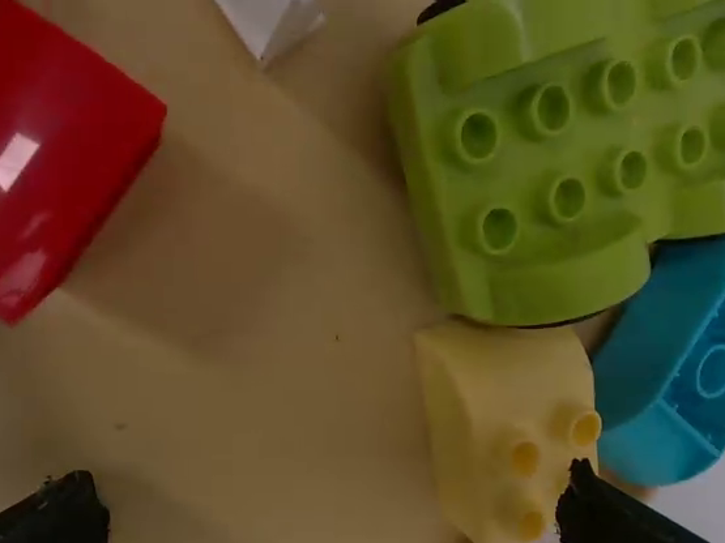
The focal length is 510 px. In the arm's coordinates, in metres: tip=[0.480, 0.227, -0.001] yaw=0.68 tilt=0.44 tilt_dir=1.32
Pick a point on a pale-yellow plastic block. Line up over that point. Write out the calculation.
Pale-yellow plastic block: at (469, 411)
Where the gripper would land: (298, 461)
Error right in the image: about 0.031 m
Error up in the image: about 0.014 m
Image right, in the arm's axes = (cos(yaw), sin(yaw)) = (cos(0.68), sin(0.68)) = (0.778, 0.629)
Image up, in the arm's axes = (-sin(yaw), cos(yaw)) = (-0.629, 0.778)
Move = error right * image right + error up * image up = 0.031 * (0.778, 0.629) + 0.014 * (-0.629, 0.778) = (0.015, 0.030) m
Target = tip + move = (0.480, 0.227) + (0.015, 0.030) = (0.495, 0.257) m
Length of the move = sqrt(0.015^2 + 0.030^2) = 0.034 m
Lined up before moving (within 0.02 m)? 0.034 >= 0.02, so no
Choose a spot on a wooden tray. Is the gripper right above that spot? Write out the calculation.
Wooden tray: at (250, 367)
Where the gripper would land: (298, 461)
Error right in the image: about -0.009 m
Error up in the image: about 0.023 m
Image right, in the arm's axes = (cos(yaw), sin(yaw)) = (cos(0.68), sin(0.68)) = (0.778, 0.629)
Image up, in the arm's axes = (-sin(yaw), cos(yaw)) = (-0.629, 0.778)
Move = error right * image right + error up * image up = -0.009 * (0.778, 0.629) + 0.023 * (-0.629, 0.778) = (-0.021, 0.012) m
Target = tip + move = (0.480, 0.227) + (-0.021, 0.012) = (0.459, 0.239) m
Length of the move = sqrt((-0.021)^2 + 0.012^2) = 0.024 m
Lined up (within 0.02 m)? 0.024 >= 0.02, so no
